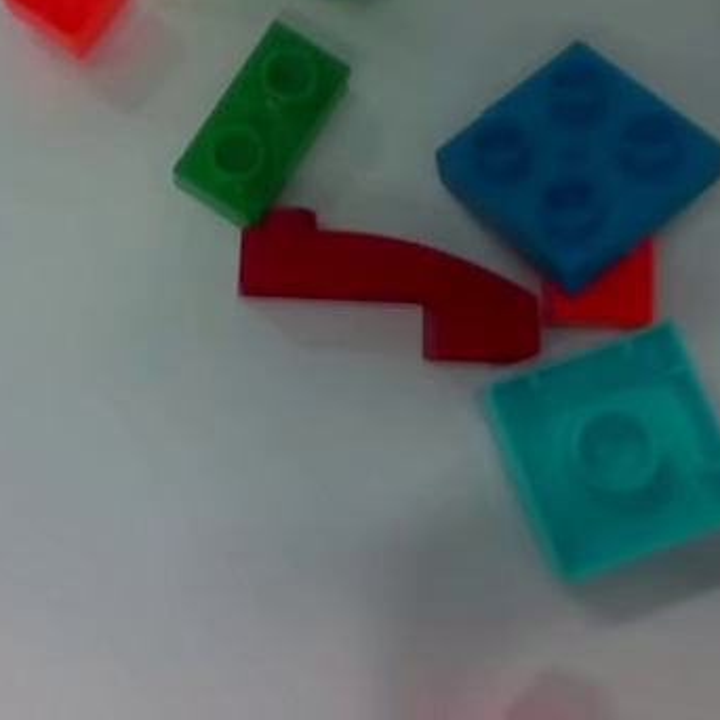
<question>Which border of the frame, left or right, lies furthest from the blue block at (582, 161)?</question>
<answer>left</answer>
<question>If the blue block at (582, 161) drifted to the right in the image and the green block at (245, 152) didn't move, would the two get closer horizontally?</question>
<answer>no</answer>
